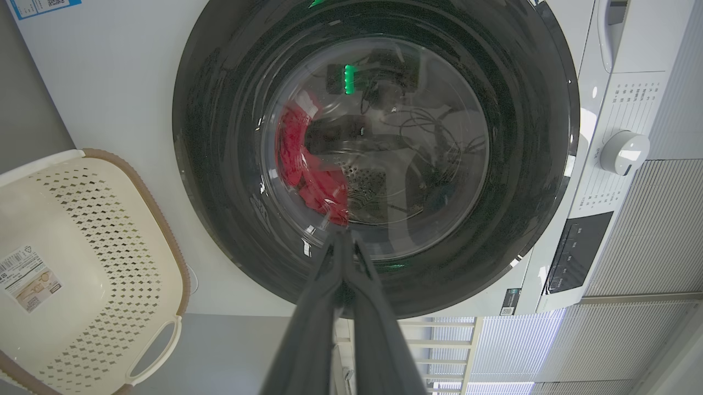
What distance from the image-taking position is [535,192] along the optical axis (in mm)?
298

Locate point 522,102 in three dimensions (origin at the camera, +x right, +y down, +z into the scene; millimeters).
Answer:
(175, -92, 268)

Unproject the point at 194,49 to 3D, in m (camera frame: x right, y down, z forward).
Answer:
(-0.158, -0.147, 0.267)

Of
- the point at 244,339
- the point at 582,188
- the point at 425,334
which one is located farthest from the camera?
the point at 425,334

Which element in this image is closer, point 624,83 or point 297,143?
point 624,83

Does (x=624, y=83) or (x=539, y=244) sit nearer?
(x=624, y=83)

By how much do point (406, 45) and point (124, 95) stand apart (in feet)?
1.15

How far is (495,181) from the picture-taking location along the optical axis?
322 mm

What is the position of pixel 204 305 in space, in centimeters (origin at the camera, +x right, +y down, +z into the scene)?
(-27.1, 21.0, 49.9)

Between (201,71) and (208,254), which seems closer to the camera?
(201,71)

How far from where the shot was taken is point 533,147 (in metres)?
0.28

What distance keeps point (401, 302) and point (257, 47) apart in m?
0.37

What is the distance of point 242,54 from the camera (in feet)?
0.88

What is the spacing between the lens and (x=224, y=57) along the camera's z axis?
0.883 feet

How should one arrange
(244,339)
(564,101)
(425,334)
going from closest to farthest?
(564,101), (244,339), (425,334)

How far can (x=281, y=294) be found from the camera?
1.299 ft

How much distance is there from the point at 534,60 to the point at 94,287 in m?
0.65

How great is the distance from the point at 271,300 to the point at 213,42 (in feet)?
1.31

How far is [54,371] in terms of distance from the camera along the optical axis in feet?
1.01

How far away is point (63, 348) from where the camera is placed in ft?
1.12

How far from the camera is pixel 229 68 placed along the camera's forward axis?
274 mm

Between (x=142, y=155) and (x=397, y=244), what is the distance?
383mm

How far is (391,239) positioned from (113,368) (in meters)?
0.41
